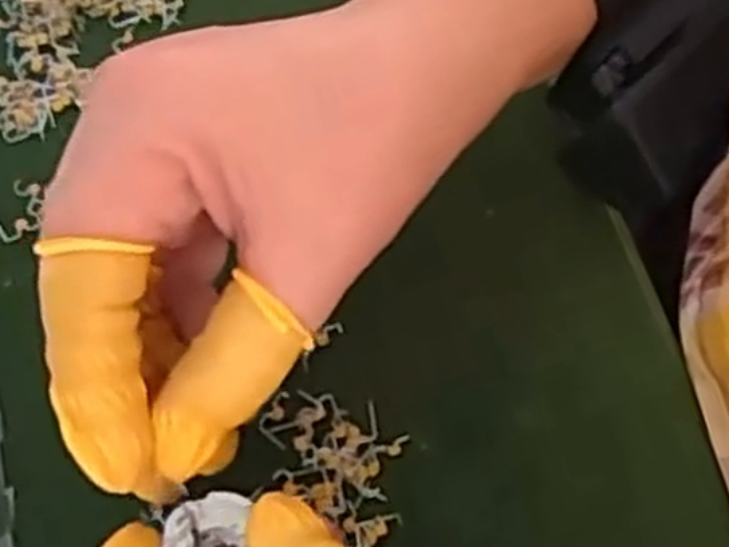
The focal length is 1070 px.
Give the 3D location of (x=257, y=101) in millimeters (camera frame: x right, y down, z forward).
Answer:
(-21, -35, 217)

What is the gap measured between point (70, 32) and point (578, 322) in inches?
7.50

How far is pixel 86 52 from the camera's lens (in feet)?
1.16

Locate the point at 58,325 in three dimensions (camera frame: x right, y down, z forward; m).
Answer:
(-0.059, 0.009, 0.212)

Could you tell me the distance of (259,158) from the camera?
21.8 centimetres

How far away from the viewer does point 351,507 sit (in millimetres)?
282

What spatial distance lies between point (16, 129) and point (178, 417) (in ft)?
0.51

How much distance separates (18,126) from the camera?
34.1 centimetres

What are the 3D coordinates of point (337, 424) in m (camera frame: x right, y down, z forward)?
(-0.007, 0.039, 0.291)

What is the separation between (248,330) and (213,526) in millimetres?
49

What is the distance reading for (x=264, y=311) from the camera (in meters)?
0.22

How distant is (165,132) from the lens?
20.7 cm

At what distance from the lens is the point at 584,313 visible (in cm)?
30.5

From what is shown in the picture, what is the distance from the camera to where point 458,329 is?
30.4 centimetres

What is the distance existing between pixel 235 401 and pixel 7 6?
200 millimetres

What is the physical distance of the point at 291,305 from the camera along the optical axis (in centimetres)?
22.9
